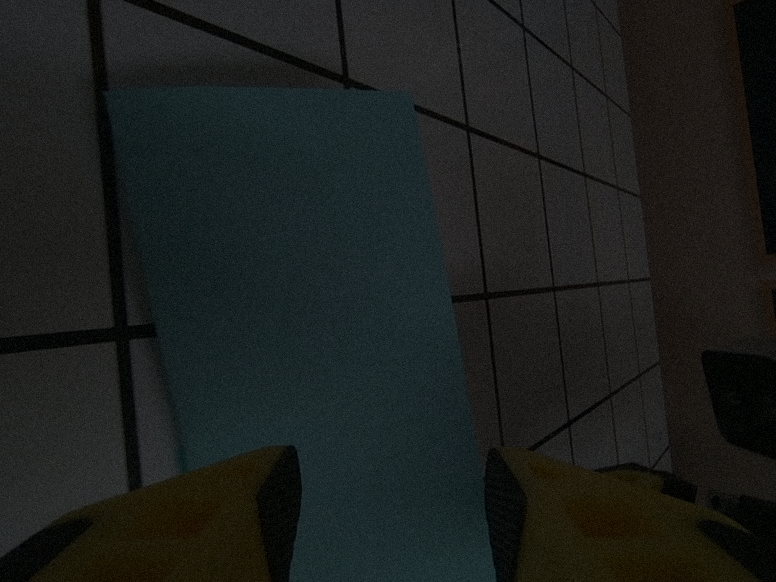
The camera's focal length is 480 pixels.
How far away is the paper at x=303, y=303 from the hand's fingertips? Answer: 87 mm
